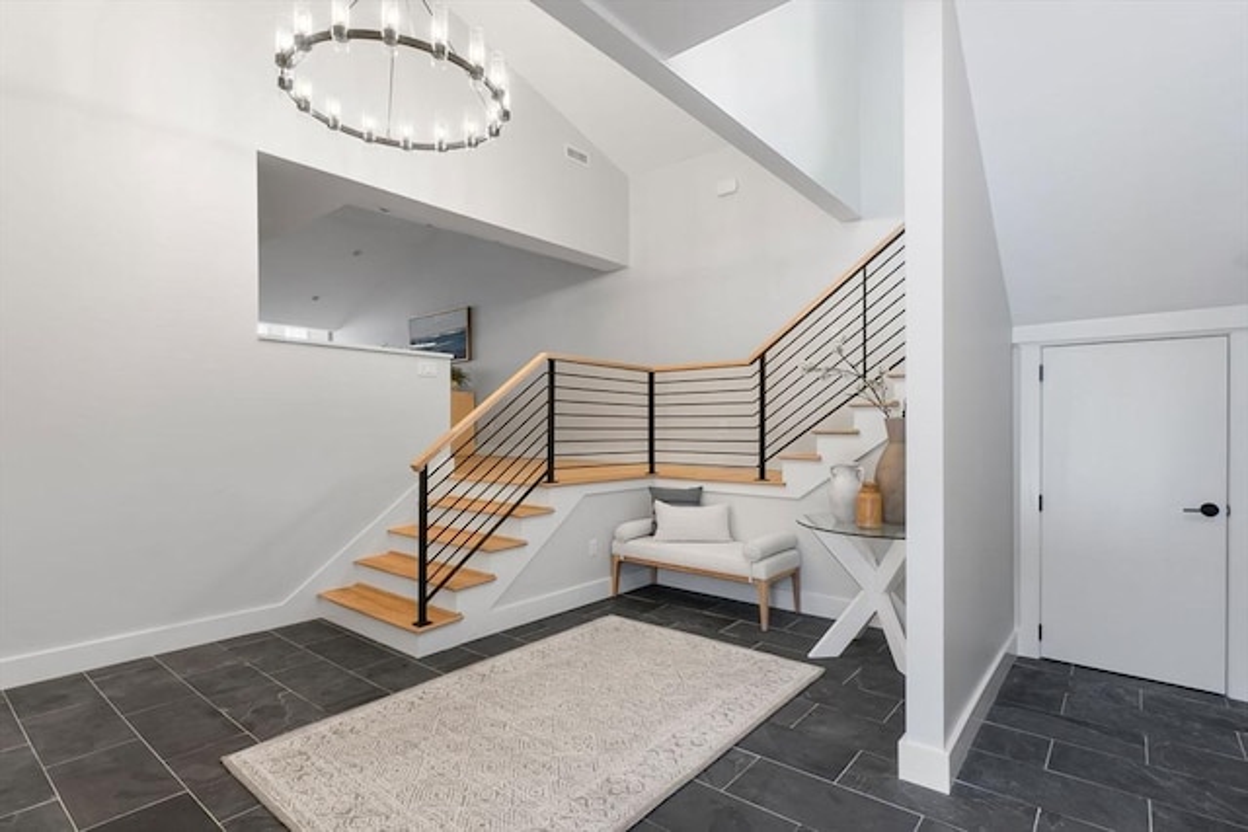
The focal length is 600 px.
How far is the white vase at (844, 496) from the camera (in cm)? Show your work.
Edges: (848, 462), (841, 521)
Actual size: about 32.9 cm
Apparent size = sqrt((848 - 841)^2 + (521 - 462)^2) = 59 px
Distance = focal length * actual size / apparent size = 600 * 32.9 / 59 = 334.6 cm
